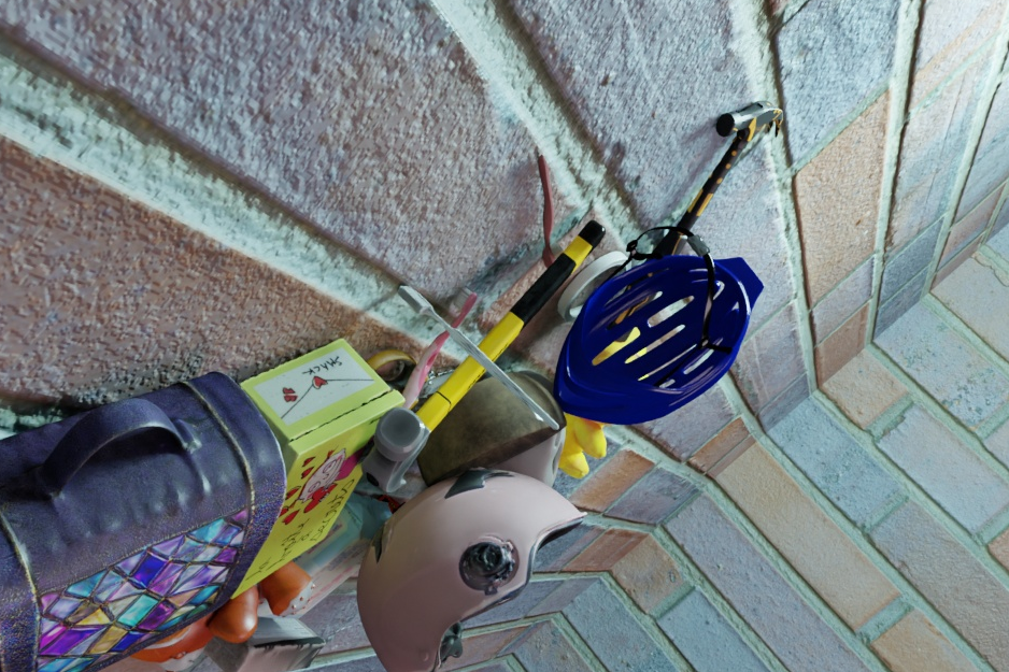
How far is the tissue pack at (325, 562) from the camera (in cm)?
106.1
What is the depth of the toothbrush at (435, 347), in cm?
89.7
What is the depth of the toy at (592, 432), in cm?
123.2
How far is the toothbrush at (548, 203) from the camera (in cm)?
86.2
